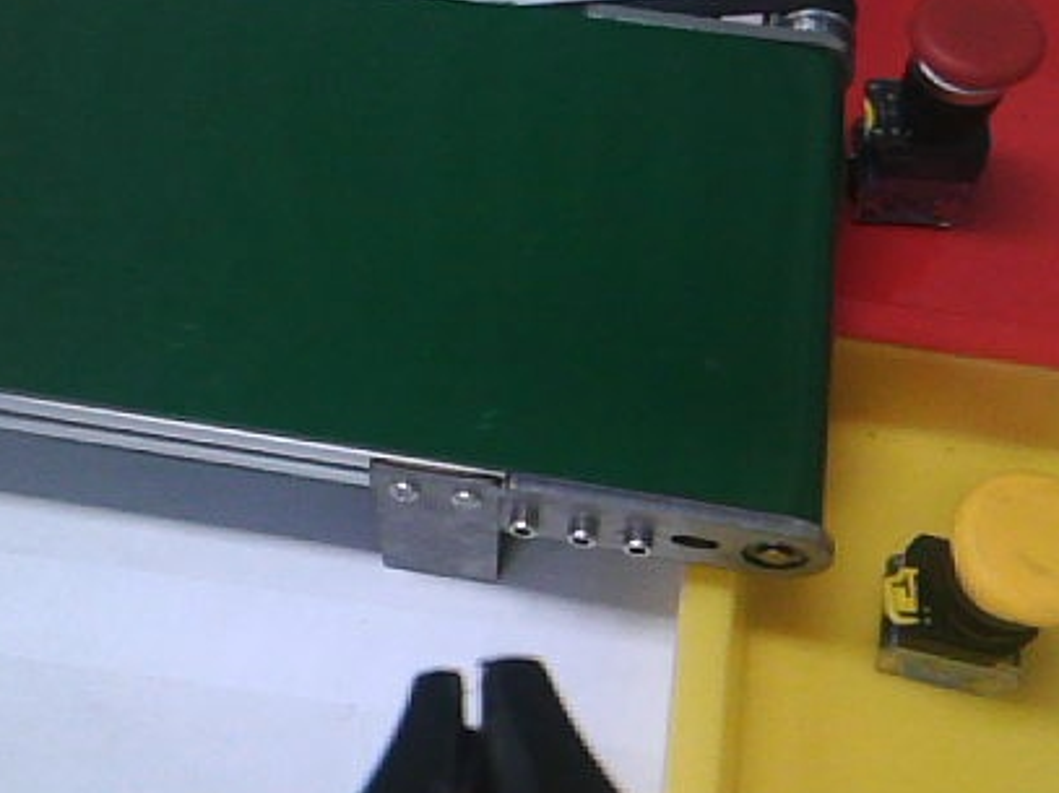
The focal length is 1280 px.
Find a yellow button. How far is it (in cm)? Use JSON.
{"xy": [1034, 544], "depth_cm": 29.8}
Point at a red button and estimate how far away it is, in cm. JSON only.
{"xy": [977, 32], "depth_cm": 36.4}
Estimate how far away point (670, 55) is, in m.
0.370
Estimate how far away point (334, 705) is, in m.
0.355
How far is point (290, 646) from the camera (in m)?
0.363
